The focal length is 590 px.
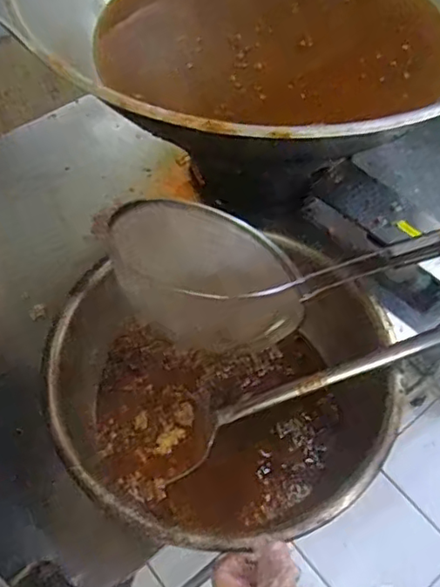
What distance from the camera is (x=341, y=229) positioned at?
87.8cm

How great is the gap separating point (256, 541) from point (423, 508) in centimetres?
112.8

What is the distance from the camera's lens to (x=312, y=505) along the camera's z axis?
0.66 metres

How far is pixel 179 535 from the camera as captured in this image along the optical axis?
0.52 m

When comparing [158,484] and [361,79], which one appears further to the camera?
[361,79]

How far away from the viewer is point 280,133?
1.682 feet

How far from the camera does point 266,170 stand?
2.893 feet

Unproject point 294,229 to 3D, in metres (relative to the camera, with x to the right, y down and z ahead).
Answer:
(0.115, -0.098, 0.902)

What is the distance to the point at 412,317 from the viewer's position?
0.82 meters

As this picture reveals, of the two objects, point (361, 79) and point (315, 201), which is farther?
point (315, 201)

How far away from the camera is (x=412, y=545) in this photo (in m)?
1.43

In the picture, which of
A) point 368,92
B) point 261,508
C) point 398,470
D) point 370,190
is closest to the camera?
point 261,508

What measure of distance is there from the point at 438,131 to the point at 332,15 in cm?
33.9

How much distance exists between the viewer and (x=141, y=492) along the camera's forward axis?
0.66 metres

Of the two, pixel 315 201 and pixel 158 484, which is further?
pixel 315 201

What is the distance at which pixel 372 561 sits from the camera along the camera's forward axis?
4.565 feet

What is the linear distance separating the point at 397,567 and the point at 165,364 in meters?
1.00

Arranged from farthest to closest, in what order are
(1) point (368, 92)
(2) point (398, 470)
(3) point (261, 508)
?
1. (2) point (398, 470)
2. (1) point (368, 92)
3. (3) point (261, 508)

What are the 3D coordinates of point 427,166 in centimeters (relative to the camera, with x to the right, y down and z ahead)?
(32.8, -20.1, 92.7)

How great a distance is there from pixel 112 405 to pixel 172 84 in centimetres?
42.2

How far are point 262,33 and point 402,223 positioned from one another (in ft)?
1.03

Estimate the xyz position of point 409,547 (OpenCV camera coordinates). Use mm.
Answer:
(467, 624, 1427)

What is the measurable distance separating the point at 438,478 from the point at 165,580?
2.423 feet
